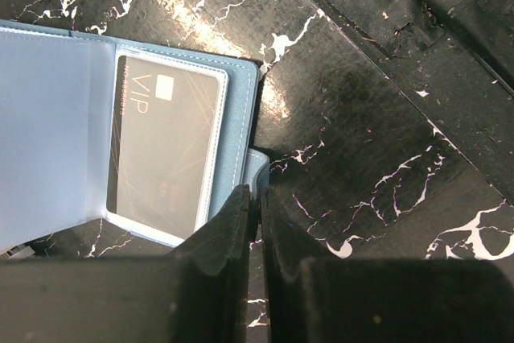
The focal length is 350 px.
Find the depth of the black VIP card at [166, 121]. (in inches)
6.7 inches
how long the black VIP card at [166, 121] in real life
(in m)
0.084 meters
